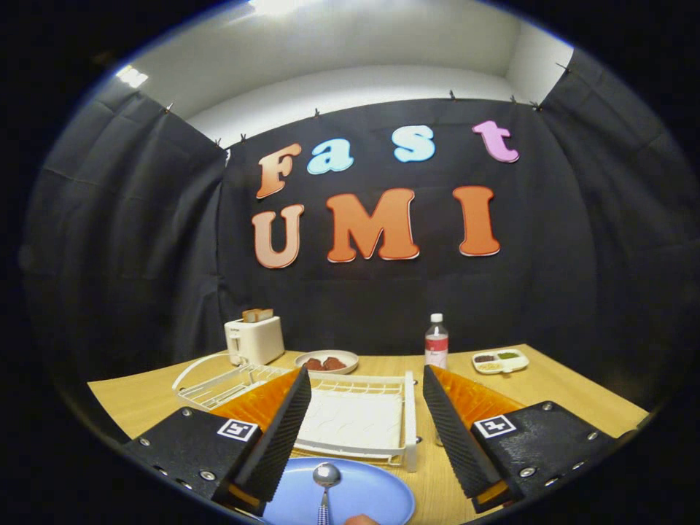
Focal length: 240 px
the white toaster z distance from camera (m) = 0.607
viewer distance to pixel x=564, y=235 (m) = 0.645
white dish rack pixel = x=357, y=419
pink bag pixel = not in view
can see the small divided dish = true
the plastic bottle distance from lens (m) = 0.510
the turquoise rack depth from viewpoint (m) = can't see any turquoise rack
